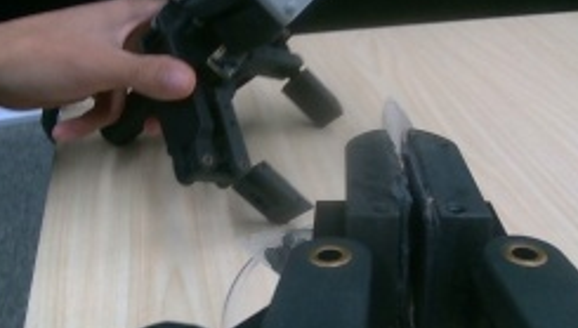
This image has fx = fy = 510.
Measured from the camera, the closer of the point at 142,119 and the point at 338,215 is the point at 338,215.
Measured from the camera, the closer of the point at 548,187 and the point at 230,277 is the point at 230,277.
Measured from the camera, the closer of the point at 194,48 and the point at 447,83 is the point at 194,48.
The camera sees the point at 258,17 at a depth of 9.9 inches.
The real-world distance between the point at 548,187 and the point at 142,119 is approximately 10.2 inches.
